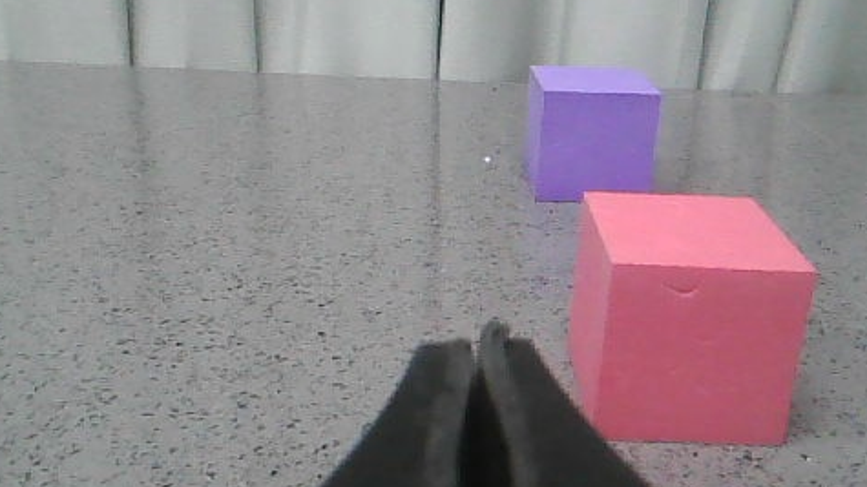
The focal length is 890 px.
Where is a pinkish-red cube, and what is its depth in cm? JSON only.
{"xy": [692, 292], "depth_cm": 25.9}
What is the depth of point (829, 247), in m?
0.430
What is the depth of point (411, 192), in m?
0.475
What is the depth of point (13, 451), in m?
0.259
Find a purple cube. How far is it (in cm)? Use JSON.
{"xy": [590, 113], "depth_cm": 45.5}
